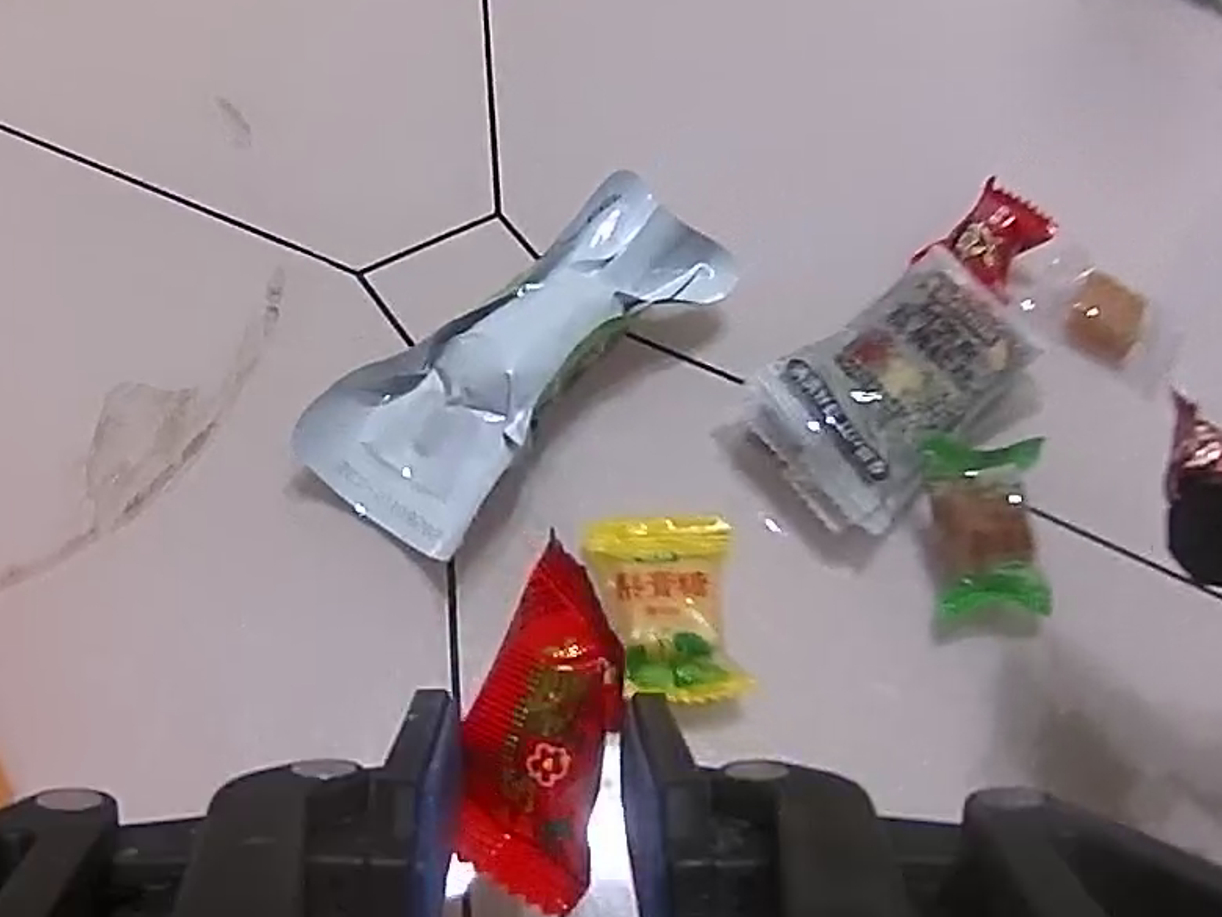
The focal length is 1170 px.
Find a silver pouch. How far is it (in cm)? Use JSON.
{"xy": [508, 369], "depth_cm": 26.5}
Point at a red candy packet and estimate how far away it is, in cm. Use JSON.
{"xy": [535, 753], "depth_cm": 14.8}
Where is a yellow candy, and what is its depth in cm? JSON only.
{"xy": [665, 604], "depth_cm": 24.5}
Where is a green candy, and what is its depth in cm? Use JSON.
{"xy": [975, 536], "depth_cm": 25.8}
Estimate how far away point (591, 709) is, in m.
0.153
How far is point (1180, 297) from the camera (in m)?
0.337
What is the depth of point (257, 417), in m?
0.280
